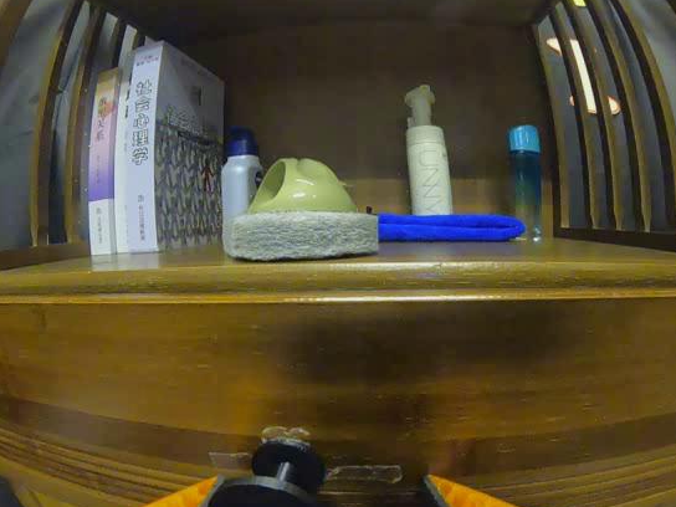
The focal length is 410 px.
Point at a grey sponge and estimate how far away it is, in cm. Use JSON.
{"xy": [275, 234], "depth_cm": 17.6}
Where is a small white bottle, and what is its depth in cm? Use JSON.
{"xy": [424, 137], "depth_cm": 38.6}
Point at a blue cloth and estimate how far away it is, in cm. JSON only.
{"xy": [401, 228], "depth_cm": 33.4}
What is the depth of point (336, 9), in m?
0.394
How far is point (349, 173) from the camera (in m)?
0.485
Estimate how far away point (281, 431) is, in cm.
15.4
